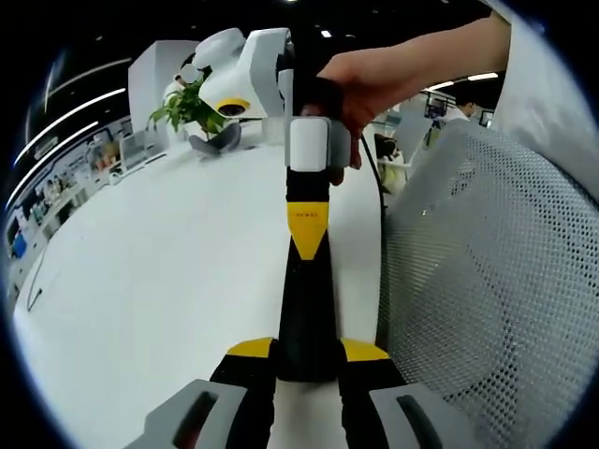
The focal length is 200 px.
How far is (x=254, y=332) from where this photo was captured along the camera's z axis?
130mm

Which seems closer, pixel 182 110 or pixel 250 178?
pixel 250 178

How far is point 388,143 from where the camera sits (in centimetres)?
110.2

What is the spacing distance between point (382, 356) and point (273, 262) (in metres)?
0.131

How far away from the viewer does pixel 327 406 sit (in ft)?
0.292

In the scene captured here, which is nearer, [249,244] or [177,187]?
[249,244]

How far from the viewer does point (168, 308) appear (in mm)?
138

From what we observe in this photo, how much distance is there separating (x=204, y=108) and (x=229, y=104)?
1.737 ft

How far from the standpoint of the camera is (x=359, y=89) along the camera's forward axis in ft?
0.358

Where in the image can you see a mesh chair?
(497, 280)

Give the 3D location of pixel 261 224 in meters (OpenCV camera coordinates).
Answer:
(-0.058, -0.019, 0.233)

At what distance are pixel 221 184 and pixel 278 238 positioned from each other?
0.205 m

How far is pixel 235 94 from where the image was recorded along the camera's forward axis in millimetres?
101

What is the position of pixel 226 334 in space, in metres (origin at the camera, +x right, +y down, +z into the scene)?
(-0.063, 0.070, 0.127)

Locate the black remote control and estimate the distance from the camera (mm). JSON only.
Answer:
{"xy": [303, 309], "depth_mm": 127}

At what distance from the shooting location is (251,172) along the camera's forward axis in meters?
0.374

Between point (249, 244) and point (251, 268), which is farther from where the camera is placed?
point (249, 244)

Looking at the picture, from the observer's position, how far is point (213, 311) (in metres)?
0.141

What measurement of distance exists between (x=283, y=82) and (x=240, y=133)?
54.0cm

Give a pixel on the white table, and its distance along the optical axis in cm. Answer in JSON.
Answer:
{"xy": [141, 280], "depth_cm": 15.9}
